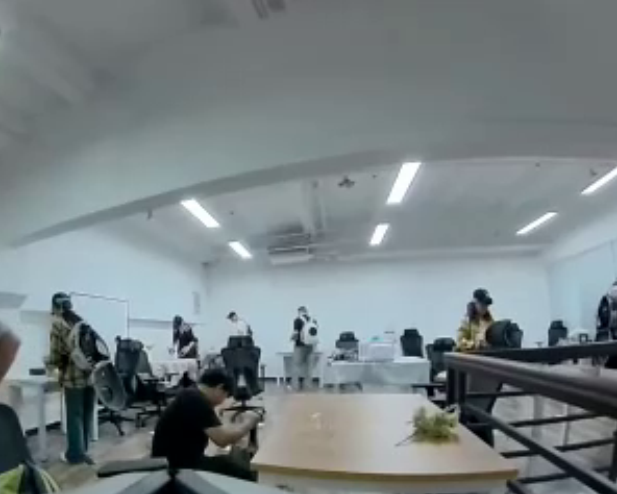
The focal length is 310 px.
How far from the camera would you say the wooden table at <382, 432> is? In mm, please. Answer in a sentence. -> The wooden table at <382, 432> appears at a camera distance of 1199 mm.
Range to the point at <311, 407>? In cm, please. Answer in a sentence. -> From where the picture was taken, the point at <311, 407> is about 162.2 cm away.
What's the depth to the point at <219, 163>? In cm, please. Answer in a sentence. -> From where the picture was taken, the point at <219, 163> is about 223.1 cm away.
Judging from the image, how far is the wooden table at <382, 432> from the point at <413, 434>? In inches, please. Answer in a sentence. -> The point at <413, 434> lies at a distance from the wooden table at <382, 432> of about 4.8 in.
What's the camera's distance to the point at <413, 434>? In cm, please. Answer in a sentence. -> The distance between the lens and the point at <413, 434> is 116.5 cm.
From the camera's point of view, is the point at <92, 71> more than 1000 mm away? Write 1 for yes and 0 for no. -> 1
